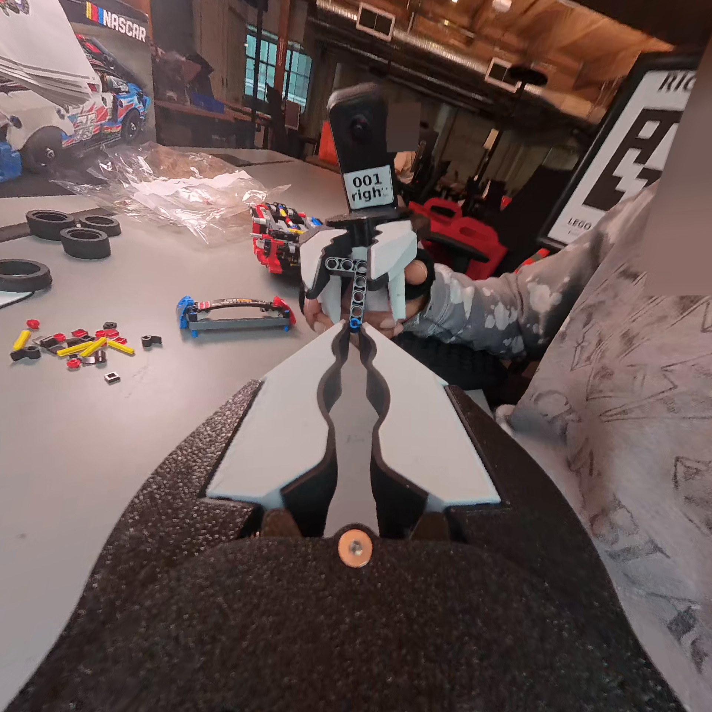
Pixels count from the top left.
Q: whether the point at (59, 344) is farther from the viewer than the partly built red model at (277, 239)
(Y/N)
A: N.
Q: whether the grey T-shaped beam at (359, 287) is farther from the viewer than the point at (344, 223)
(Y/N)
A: N.
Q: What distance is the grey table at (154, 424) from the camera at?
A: 21.4 centimeters.
